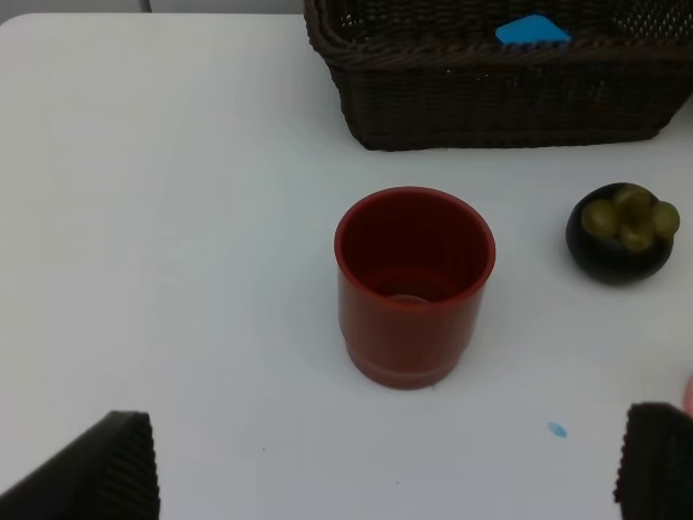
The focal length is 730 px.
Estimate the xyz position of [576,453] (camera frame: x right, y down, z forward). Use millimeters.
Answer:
(122, 102, 392)

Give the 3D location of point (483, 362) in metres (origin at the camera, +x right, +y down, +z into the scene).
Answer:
(0.079, 0.059, 0.423)

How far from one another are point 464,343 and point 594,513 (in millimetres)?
105

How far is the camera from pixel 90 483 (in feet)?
0.31

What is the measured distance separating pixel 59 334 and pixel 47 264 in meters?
0.05

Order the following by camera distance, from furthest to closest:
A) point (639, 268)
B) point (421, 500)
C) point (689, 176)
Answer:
point (689, 176), point (639, 268), point (421, 500)

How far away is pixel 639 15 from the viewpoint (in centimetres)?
58.5

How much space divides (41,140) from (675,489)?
0.52 meters

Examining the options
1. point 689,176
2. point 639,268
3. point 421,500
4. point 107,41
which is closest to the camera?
point 421,500

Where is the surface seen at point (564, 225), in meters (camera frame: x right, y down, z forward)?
(0.146, -0.023, 0.490)

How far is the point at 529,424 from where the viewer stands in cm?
40.1

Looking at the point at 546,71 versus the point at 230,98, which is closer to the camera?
the point at 546,71

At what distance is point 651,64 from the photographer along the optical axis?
0.46m

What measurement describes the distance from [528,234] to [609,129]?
0.11 metres

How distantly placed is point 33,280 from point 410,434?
24.3 centimetres

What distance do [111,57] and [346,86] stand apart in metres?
0.23

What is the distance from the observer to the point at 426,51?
44.1cm

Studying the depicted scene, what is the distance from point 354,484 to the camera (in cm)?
37.9

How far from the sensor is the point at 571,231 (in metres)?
0.45

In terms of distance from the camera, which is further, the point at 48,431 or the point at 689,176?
the point at 689,176

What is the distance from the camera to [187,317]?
0.44 m

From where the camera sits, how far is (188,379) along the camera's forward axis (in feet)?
1.35

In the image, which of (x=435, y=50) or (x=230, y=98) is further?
(x=230, y=98)
